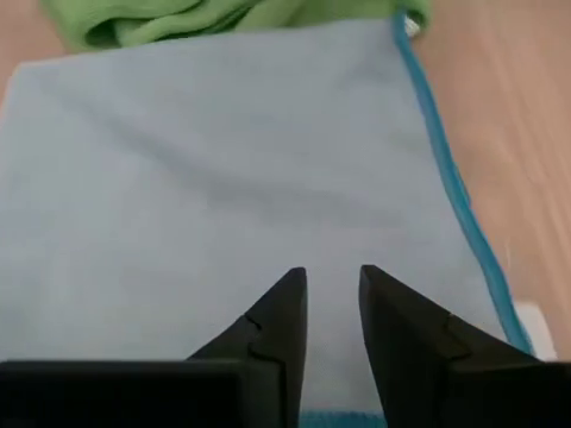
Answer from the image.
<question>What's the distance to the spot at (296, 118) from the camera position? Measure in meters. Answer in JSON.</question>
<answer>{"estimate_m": 0.174}</answer>
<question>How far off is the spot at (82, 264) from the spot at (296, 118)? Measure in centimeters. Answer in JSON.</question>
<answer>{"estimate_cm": 10.8}</answer>
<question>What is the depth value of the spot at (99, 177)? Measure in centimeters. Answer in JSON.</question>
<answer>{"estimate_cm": 16.9}</answer>
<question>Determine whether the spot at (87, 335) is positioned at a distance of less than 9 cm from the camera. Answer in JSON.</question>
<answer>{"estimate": false}</answer>
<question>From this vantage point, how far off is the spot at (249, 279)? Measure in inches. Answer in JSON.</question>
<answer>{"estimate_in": 5.7}</answer>
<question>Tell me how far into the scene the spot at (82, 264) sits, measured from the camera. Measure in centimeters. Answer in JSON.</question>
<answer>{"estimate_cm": 15.3}</answer>
